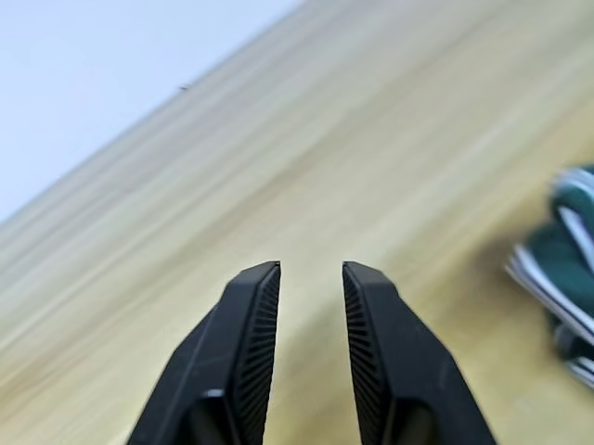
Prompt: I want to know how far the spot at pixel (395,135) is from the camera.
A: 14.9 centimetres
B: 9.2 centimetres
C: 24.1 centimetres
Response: C: 24.1 centimetres

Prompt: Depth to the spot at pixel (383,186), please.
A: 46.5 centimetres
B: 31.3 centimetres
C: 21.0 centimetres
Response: C: 21.0 centimetres

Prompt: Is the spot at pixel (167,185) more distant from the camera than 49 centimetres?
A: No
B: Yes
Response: A: No

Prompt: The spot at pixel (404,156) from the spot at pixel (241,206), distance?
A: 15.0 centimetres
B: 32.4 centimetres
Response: A: 15.0 centimetres

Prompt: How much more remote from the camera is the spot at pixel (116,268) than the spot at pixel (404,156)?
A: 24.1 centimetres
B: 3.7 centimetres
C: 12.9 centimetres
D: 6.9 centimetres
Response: D: 6.9 centimetres

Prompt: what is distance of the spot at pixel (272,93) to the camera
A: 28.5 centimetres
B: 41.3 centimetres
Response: B: 41.3 centimetres

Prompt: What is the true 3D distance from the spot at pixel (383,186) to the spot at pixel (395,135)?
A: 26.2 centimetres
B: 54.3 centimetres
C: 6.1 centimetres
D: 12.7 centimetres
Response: C: 6.1 centimetres

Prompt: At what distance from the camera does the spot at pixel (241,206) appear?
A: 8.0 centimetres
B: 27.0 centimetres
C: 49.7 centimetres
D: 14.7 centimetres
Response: B: 27.0 centimetres

